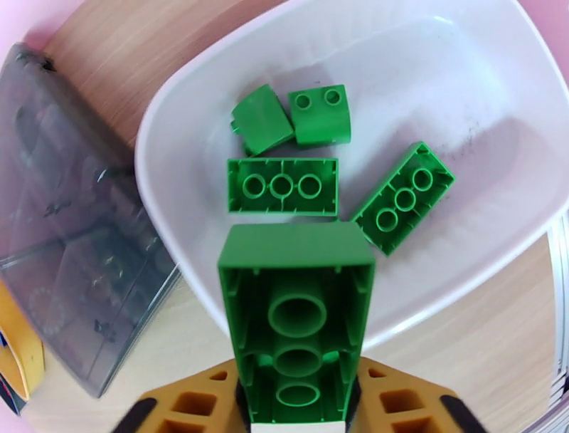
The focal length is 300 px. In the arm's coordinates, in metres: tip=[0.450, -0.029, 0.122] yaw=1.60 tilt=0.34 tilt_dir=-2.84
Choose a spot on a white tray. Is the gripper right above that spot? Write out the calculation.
White tray: pixel (491, 92)
Going straight down, the gripper lands at: (300, 373)
Gap right in the image ~ 0.132 m
Gap up in the image ~ 0.130 m
Image right, in the arm's axes = (cos(yaw), sin(yaw)) = (cos(1.60), sin(1.60)) = (-0.029, 1.000)
Image up, in the arm's axes = (-sin(yaw), cos(yaw)) = (-1.000, -0.029)
Move = gap right * image right + gap up * image up = 0.132 * (-0.029, 1.000) + 0.130 * (-1.000, -0.029) = (-0.134, 0.128) m
New position = tip + move = (0.450, -0.029) + (-0.134, 0.128) = (0.316, 0.099) m
Distance to move = sqrt((-0.134)**2 + 0.128**2) = 0.185 m
Lined up (within 0.02 m)? 0.185 >= 0.02, so no
